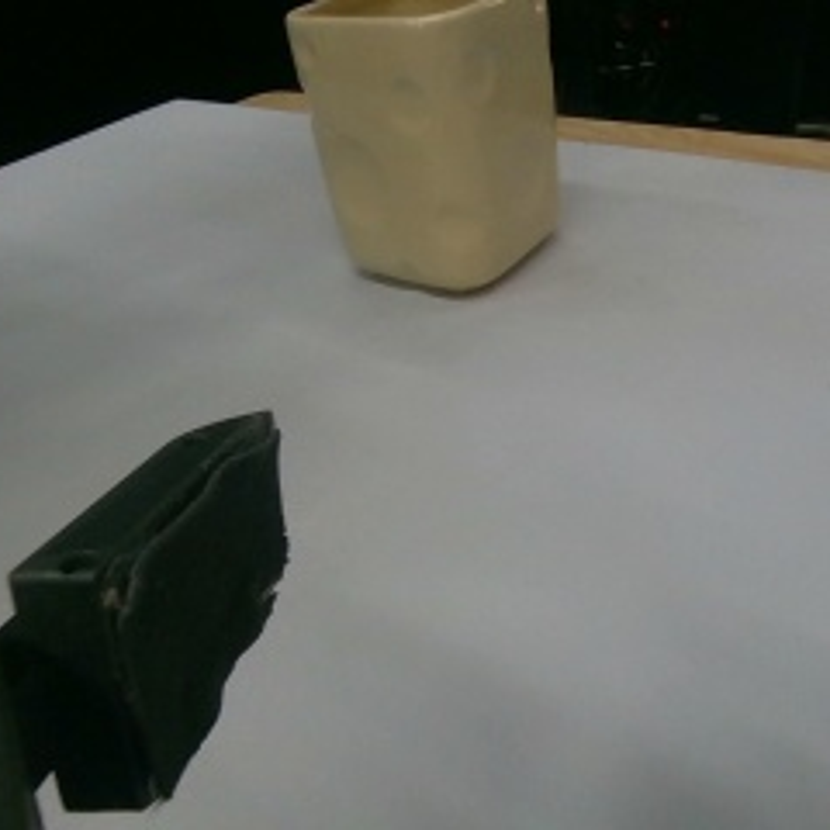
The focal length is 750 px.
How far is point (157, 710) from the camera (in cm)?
6.9
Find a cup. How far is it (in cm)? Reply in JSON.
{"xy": [430, 140], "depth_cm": 27.5}
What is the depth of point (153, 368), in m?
0.30
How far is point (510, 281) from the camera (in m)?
0.33
